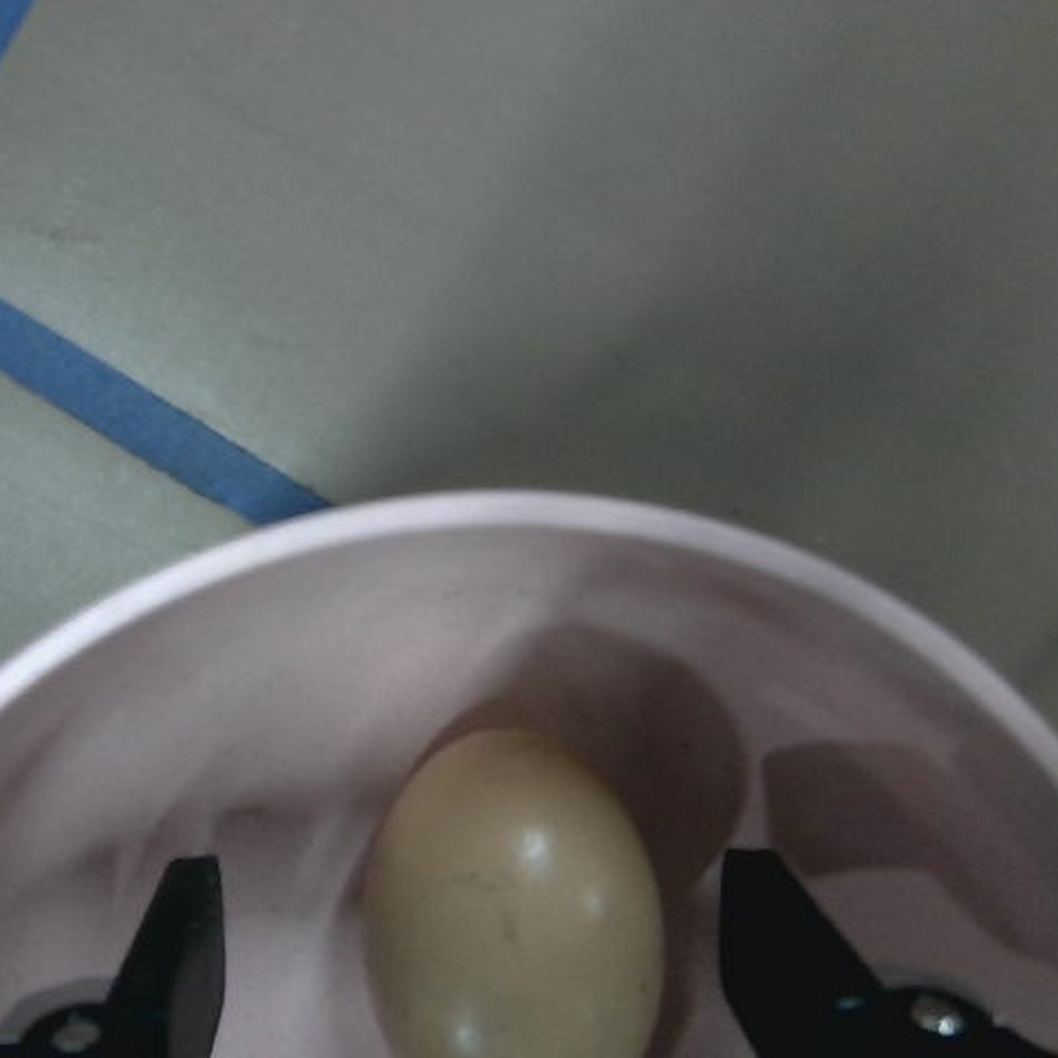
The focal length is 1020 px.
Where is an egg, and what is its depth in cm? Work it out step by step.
Location: (510, 898)
Opposite edges: (364, 893), (657, 893)
Apparent size = 657 − 364 = 293 px
Actual size ≈ 4.1 cm
Depth = focal length × actual size / apparent size = 1020 × 4.1 / 293 = 14.3 cm
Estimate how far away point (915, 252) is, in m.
0.167
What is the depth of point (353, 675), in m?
0.155
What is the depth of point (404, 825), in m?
0.143
